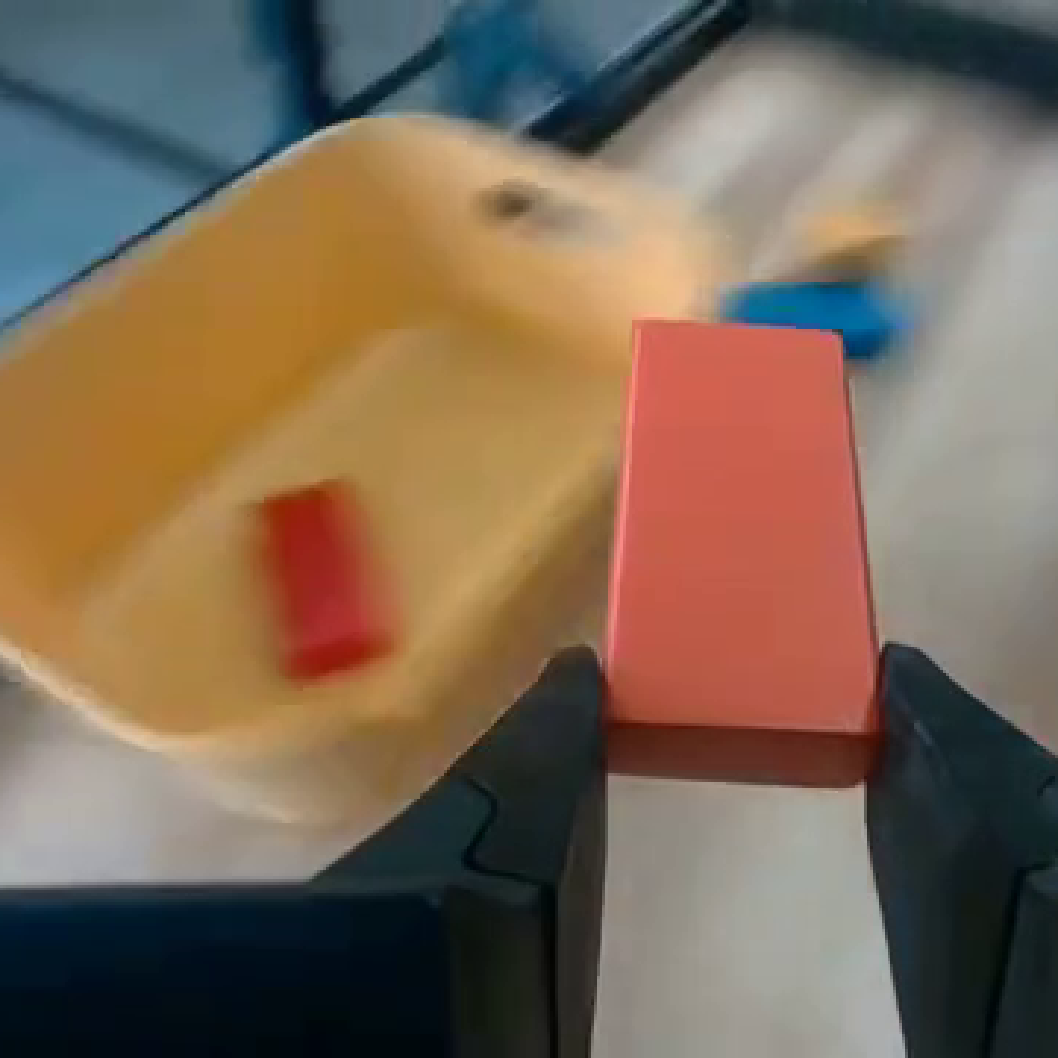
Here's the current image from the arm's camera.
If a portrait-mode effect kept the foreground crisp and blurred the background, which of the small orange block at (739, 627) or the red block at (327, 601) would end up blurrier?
the red block
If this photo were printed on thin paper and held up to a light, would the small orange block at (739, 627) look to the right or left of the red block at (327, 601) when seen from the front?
right
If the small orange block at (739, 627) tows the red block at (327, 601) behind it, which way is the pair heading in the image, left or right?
right
